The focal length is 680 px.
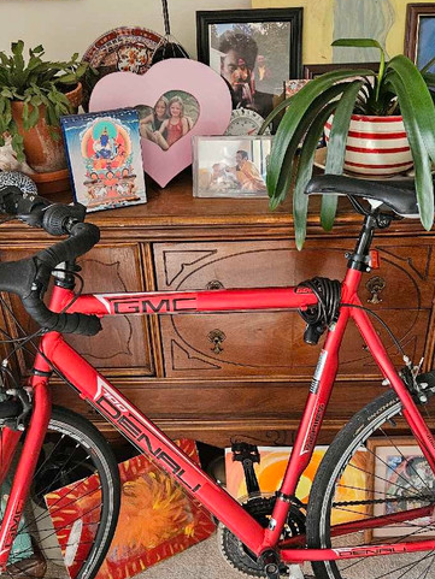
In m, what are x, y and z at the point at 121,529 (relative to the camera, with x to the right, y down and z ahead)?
(-0.25, 0.62, 1.71)

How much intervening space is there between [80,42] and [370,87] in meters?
0.80

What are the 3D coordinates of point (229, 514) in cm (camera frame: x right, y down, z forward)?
(3, 48, 141)

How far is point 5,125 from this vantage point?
1.46 m

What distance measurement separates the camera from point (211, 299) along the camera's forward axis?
1.27m

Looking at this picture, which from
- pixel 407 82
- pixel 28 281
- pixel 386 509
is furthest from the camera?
pixel 386 509

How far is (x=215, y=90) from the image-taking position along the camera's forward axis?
64.2 inches

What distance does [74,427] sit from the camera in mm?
1382

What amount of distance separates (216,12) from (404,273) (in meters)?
0.77

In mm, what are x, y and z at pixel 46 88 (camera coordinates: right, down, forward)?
(-367, -428, 1511)

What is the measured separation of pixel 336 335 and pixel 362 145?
16.2 inches

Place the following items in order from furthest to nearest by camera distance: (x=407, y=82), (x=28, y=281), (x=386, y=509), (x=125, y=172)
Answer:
(x=386, y=509), (x=125, y=172), (x=407, y=82), (x=28, y=281)

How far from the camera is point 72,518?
164 cm

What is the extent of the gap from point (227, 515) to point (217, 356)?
1.27ft

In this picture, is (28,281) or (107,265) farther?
(107,265)

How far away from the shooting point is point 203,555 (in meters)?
1.79

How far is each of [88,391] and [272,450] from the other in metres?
0.63

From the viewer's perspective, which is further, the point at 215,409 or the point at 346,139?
the point at 215,409

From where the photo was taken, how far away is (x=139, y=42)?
5.68ft

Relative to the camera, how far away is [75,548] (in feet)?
5.44

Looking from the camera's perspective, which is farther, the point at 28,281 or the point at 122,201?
the point at 122,201

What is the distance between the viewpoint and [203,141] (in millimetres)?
1529

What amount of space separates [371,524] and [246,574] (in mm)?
398
